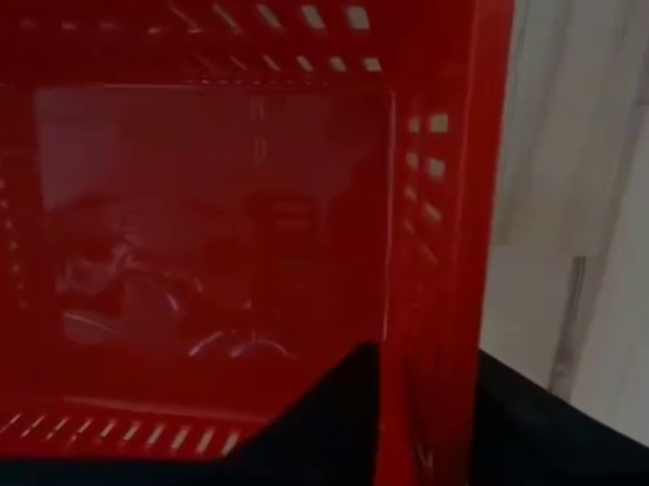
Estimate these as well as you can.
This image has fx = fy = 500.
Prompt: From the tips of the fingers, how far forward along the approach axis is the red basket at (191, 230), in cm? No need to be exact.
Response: The red basket at (191, 230) is 7 cm ahead.

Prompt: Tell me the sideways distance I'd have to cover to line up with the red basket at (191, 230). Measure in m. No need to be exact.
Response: 0.07 m left, roughly.

